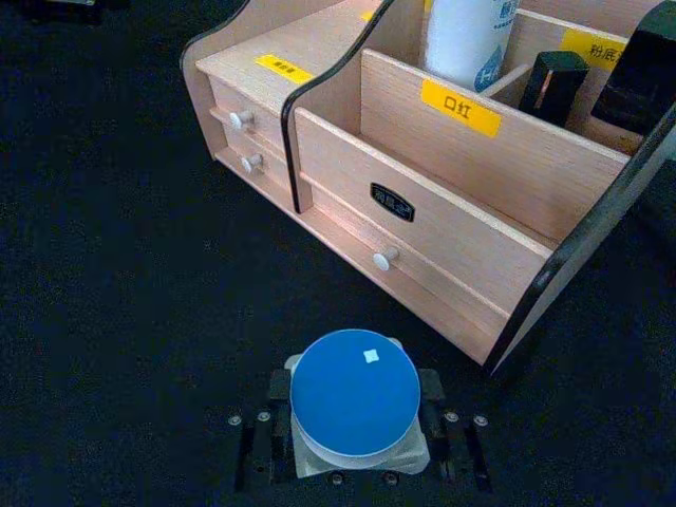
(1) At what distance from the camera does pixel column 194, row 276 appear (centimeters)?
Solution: about 28.1 centimeters
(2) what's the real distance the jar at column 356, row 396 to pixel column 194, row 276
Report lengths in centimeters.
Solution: about 17.3 centimeters
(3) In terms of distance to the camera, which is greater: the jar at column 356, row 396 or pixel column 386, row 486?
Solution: the jar at column 356, row 396
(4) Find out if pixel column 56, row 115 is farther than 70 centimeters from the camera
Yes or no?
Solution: no
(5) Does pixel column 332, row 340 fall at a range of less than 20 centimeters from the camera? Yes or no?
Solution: yes
